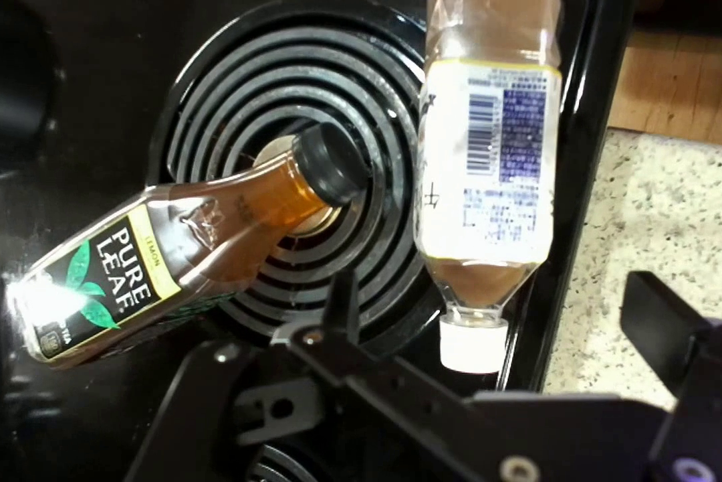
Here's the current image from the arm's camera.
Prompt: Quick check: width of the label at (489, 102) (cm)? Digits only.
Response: 6.0

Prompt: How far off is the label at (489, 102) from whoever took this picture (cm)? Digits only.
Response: 20.7

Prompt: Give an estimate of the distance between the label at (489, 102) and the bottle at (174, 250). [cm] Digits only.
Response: 16.7

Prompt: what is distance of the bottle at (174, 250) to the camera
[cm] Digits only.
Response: 24.4

